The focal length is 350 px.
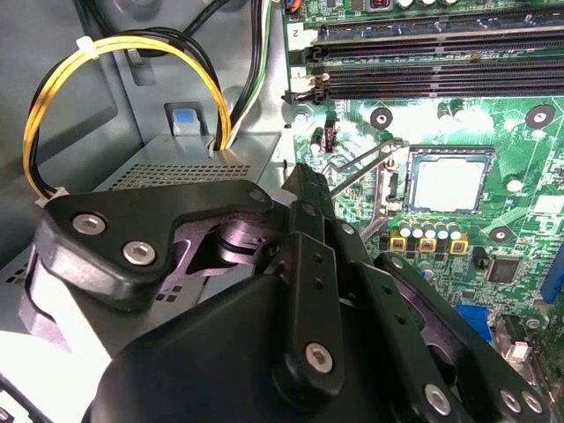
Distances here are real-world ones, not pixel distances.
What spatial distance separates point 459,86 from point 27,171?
0.660 feet

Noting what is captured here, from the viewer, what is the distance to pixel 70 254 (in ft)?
0.218

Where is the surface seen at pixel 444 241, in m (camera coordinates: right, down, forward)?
(0.106, 0.020, 0.224)

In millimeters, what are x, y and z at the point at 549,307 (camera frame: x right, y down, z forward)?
(177, 64, 227)

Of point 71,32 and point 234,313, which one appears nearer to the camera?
point 234,313

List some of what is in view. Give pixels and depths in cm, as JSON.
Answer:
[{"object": "cpu", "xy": [448, 185], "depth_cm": 19.5}]

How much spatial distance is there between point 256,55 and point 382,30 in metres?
0.066

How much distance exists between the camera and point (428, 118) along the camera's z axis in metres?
0.182

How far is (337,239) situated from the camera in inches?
4.65

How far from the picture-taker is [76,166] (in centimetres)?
19.0

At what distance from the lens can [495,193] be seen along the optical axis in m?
0.198

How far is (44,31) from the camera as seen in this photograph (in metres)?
0.164

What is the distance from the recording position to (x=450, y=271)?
0.239 m

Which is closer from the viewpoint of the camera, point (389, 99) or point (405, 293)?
point (405, 293)

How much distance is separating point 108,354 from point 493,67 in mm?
184

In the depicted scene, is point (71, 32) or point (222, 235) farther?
point (71, 32)

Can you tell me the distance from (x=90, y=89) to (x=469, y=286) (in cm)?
27.2

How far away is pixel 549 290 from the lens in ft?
0.729
